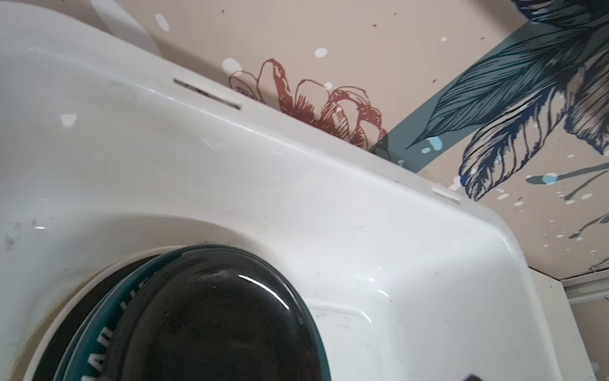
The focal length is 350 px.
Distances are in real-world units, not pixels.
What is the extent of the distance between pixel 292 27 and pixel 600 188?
500 mm

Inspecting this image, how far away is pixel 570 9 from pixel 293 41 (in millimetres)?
229

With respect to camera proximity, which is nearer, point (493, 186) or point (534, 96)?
point (534, 96)

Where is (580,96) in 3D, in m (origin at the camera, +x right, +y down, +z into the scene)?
(0.284, -0.091, 0.381)

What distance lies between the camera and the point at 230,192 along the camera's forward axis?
0.24 m

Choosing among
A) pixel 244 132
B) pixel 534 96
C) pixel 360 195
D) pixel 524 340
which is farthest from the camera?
pixel 534 96

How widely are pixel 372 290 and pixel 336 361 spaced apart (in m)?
0.09

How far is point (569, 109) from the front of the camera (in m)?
0.40

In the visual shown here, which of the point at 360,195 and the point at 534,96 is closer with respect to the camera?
the point at 360,195

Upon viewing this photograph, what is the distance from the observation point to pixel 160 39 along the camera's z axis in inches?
11.75

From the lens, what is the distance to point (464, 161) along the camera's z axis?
1.509 ft

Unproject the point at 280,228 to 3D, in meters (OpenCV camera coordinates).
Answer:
(-0.021, 0.030, 0.290)

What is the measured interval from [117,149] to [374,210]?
0.609 ft

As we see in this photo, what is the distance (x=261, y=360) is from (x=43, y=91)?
0.20m

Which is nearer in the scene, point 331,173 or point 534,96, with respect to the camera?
point 331,173

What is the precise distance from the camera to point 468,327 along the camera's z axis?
34.5 centimetres

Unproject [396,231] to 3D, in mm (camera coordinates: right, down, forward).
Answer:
(80, 33, 313)

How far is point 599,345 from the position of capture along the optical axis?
73.7 centimetres

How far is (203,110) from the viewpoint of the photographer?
0.582ft

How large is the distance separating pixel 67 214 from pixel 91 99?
11.4 centimetres

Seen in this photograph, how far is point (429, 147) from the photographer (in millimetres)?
436

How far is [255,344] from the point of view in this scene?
0.806 feet

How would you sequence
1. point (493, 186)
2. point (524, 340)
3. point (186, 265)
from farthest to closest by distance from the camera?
point (493, 186), point (524, 340), point (186, 265)
